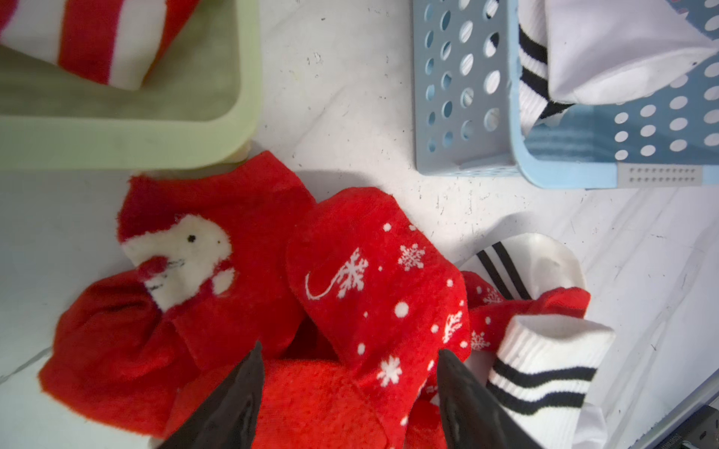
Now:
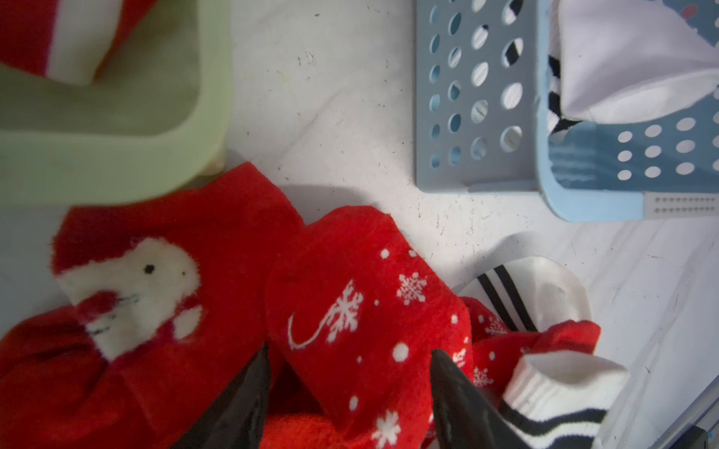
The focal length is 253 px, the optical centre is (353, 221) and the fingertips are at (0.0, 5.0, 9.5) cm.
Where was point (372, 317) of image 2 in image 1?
[376, 280]
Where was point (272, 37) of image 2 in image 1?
[285, 41]
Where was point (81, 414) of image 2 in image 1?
[142, 355]
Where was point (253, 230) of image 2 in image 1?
[273, 208]
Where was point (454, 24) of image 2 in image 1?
[445, 20]
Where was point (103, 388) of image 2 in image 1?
[158, 335]
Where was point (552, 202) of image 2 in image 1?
[526, 171]
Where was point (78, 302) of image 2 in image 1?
[138, 264]
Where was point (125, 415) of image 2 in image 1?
[174, 358]
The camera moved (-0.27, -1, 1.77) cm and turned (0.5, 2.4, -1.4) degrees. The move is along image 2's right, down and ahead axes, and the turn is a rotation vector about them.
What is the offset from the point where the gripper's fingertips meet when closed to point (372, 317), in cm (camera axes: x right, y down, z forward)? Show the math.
In image 1: (376, 280)
Lens distortion: small
Corrected for the turn = (376, 280) rotated by (-0.5, -2.4, 1.4) degrees = (364, 283)
Disparity in y = 283 - 317 = -34 px
Pixels from centre = 283 - 221 = 62 px
Depth = (focal length * move down - pixels from centre * move ahead) / disparity = (253 * (-1) - 62 * 1.77) / (-34) = (-253 - 109.74) / (-34) = -362.74 / (-34) = 10.7 cm
Right of the camera ≈ 0.8 cm
Down from the camera ≈ 3.8 cm
Offset = (right, down, depth) - fingertips = (0.8, 3.8, 10.7) - (0.0, 5.0, 9.5) = (0.8, -1.2, 1.2) cm
Between the fingers? no
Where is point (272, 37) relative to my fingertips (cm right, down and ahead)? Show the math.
In image 1: (285, 41)
Lens distortion: small
Corrected for the turn = (285, 41) rotated by (-0.5, -2.4, 1.4) degrees = (278, 40)
Disparity in x = 278 - 272 = 6 px, too small to triangulate
Depth by eye ≈ 13.0 cm
Right of the camera ≈ -4.2 cm
Down from the camera ≈ -8.9 cm
Offset = (right, down, depth) - fingertips = (-4.2, -8.9, 13.0) - (0.0, 5.0, 9.5) = (-4.2, -13.9, 3.5) cm
Between the fingers? no
